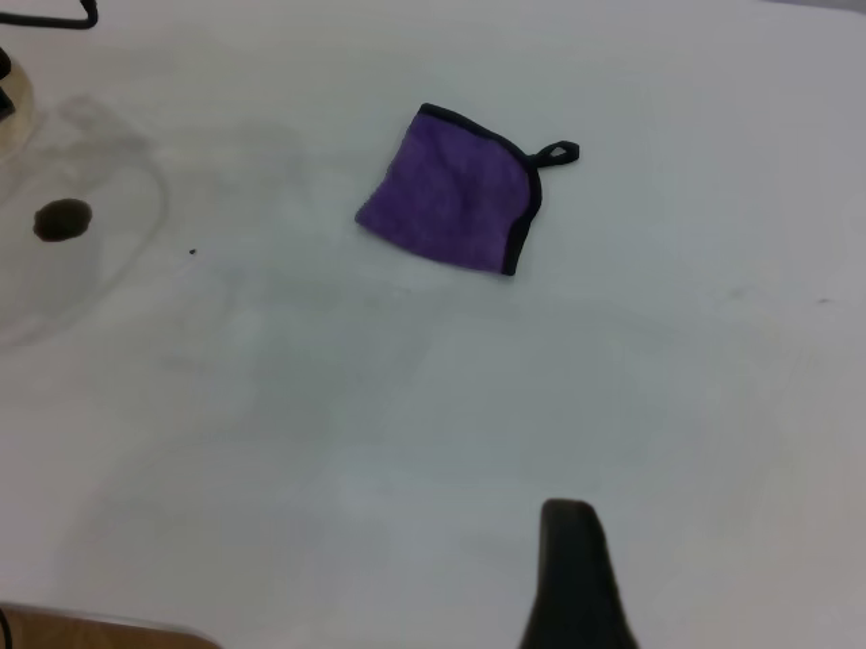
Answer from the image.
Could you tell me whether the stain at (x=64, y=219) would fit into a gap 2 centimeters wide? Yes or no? No
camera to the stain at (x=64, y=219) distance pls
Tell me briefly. The stain at (x=64, y=219) lies at roughly 59.1 centimeters from the camera.
